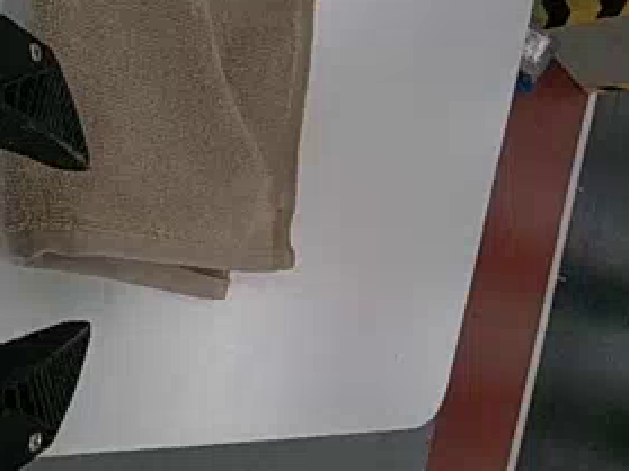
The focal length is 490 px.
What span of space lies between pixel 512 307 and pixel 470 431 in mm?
629

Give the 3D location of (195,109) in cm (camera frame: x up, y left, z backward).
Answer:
(7.1, 6.8, -27.1)

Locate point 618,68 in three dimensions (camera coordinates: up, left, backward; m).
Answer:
(0.779, -1.411, -2.440)

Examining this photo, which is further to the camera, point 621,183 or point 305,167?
point 621,183

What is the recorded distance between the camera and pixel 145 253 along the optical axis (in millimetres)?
253

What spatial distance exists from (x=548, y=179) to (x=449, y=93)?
2388 mm

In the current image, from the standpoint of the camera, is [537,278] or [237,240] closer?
[237,240]

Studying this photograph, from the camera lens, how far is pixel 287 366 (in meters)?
0.36

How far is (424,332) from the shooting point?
0.47 metres

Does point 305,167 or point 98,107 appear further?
point 305,167

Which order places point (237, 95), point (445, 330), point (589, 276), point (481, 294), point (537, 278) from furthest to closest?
point (589, 276), point (537, 278), point (481, 294), point (445, 330), point (237, 95)

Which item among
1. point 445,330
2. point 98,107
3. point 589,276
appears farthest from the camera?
point 589,276

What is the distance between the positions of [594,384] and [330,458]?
264.0cm

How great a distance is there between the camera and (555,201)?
268.7cm

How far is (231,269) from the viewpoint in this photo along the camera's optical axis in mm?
300

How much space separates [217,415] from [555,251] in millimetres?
2800

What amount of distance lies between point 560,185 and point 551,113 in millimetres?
404

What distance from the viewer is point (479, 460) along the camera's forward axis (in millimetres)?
2447

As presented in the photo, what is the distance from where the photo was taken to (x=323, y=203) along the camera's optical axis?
36.1cm

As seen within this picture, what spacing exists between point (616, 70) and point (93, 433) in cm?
282.5

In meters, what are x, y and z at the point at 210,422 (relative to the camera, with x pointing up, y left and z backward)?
(-0.123, 0.068, -0.314)

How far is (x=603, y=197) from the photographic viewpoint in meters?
3.18

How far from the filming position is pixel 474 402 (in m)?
2.33
